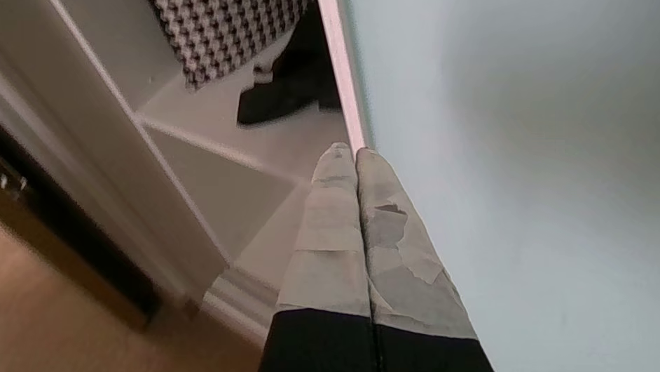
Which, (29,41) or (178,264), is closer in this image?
(29,41)

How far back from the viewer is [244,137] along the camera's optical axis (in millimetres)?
590

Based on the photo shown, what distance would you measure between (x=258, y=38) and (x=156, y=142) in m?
0.24

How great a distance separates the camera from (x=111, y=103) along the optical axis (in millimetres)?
663

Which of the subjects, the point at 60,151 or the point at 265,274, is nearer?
the point at 60,151

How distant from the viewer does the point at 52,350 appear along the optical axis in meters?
1.02

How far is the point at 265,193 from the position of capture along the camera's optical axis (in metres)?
1.00

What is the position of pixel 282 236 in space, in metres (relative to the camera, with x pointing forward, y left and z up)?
(1.026, 0.110, -0.116)

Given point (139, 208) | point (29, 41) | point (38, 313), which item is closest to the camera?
point (29, 41)

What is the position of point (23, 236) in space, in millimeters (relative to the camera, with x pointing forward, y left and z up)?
(719, 508, -83)

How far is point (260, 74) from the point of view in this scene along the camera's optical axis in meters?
0.66

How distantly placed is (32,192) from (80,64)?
31.0 centimetres

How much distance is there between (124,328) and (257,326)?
356mm

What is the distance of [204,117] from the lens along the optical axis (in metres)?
0.63

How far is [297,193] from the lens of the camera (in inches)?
42.24

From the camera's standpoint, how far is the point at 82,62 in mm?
611

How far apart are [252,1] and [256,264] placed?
56.7 centimetres

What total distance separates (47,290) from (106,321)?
22.5 centimetres

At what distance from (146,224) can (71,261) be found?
6.54 inches

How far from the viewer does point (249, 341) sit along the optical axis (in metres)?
0.96

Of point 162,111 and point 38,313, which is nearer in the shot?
point 162,111

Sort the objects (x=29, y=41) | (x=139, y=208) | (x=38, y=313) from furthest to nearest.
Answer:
(x=38, y=313), (x=139, y=208), (x=29, y=41)

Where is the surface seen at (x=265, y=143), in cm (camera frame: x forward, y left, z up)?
(57.3, 8.4, 5.4)
